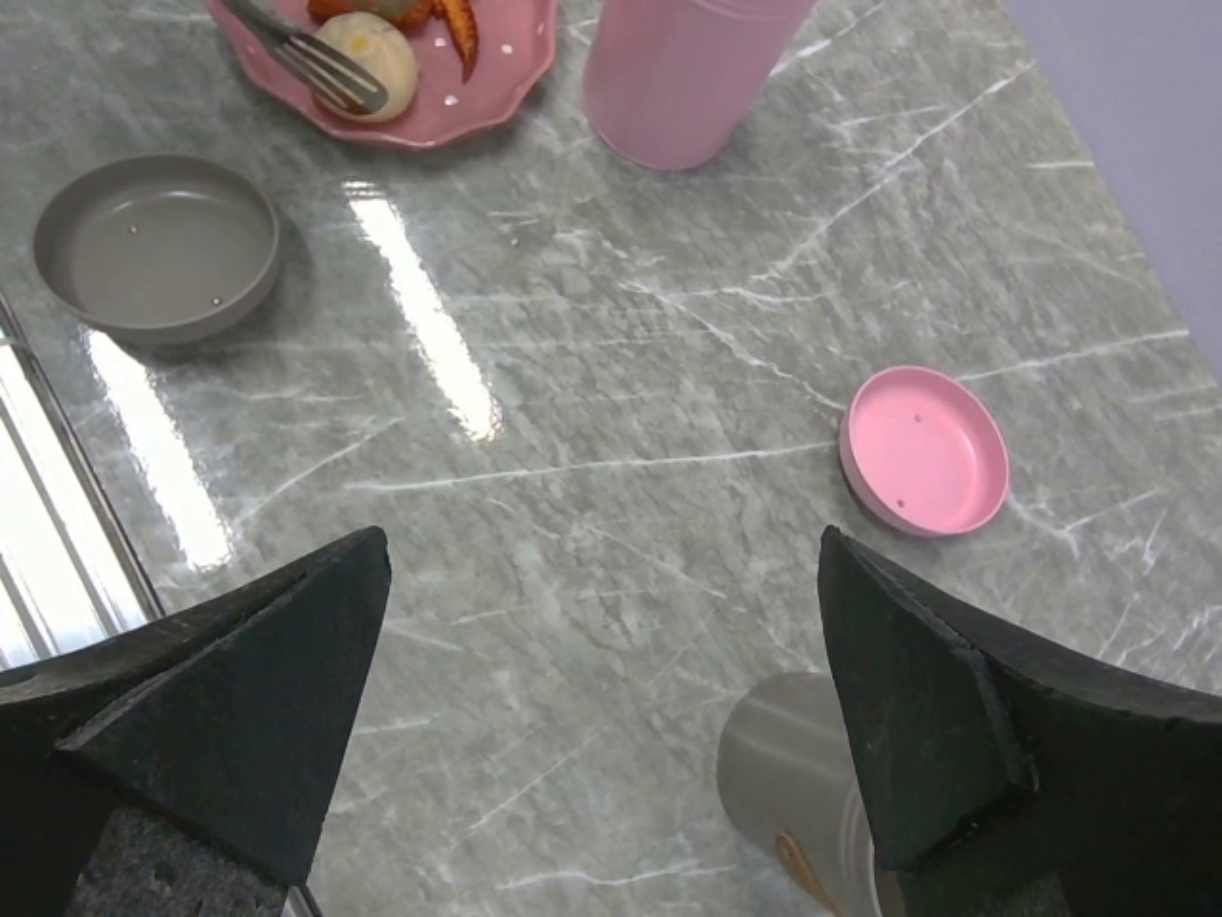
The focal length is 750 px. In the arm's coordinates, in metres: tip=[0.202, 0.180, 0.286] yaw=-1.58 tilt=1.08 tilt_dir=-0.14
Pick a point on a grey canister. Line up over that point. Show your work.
Grey canister: pixel (783, 774)
Where the gripper would land: (500, 580)
Gap right in the picture ~ 0.133 m
Gap up in the picture ~ -0.093 m
Picture right, in the arm's axes = (cos(yaw), sin(yaw)) = (cos(-1.58), sin(-1.58)) = (-0.009, -1.000)
Picture up, in the arm's axes = (-sin(yaw), cos(yaw)) = (1.000, -0.009)
Move = gap right * picture right + gap up * picture up = 0.133 * (-0.009, -1.000) + (-0.093) * (1.000, -0.009) = (-0.094, -0.132) m
Goal = tip + move = (0.202, 0.180) + (-0.094, -0.132) = (0.108, 0.048) m
Length of the move = sqrt((-0.094)**2 + (-0.132)**2) = 0.162 m
Lined up before moving (within 0.02 m)? 0.162 >= 0.02, so no
